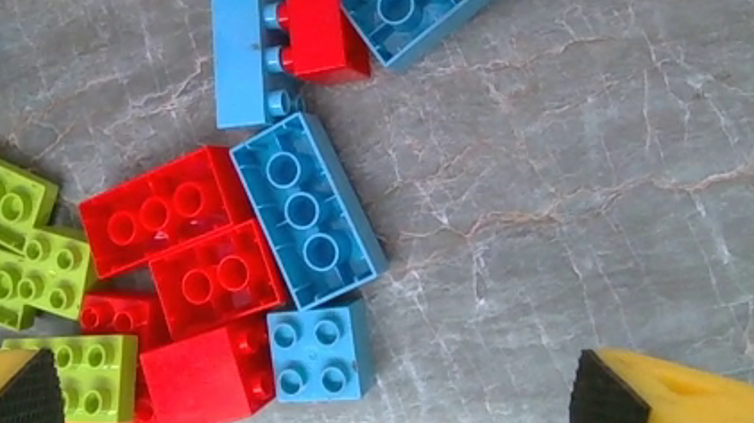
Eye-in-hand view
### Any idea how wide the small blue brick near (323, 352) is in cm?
From the image, the width of the small blue brick near (323, 352) is estimated at 3.5 cm.

